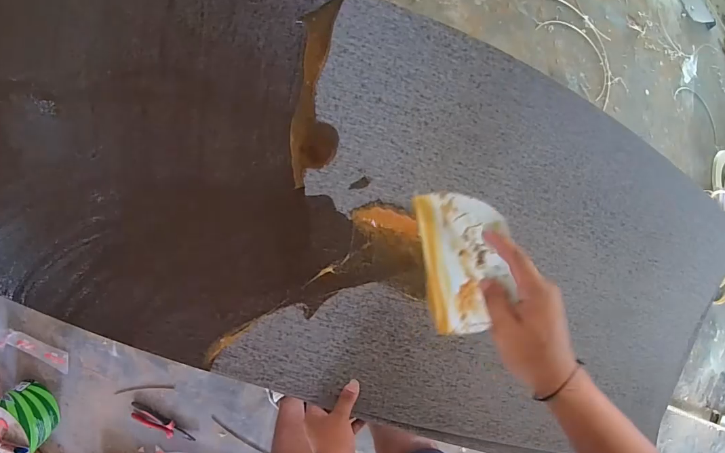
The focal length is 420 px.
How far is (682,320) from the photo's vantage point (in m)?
0.63

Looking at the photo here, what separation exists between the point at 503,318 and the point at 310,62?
359 mm

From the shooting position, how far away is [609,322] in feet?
1.98

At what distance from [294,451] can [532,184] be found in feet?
1.96

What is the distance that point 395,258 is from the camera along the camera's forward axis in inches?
21.07

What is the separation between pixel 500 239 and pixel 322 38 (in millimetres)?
309

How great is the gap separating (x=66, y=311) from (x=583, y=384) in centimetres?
60.3

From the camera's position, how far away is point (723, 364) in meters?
1.34

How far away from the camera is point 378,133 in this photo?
20.08 inches

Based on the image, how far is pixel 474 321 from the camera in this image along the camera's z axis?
16.09 inches

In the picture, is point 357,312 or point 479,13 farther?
point 479,13

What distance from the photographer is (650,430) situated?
0.63m

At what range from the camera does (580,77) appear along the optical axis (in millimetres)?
1120

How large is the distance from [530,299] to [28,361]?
1.29 m

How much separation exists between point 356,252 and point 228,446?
0.84 meters

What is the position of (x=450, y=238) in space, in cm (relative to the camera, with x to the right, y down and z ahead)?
(8.8, 1.1, 41.3)

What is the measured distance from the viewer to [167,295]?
0.48 metres

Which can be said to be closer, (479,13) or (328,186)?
(328,186)

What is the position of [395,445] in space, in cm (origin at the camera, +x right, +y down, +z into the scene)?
(6.6, 40.5, 70.6)

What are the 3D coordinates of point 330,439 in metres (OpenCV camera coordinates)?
(-0.038, 0.258, 0.464)
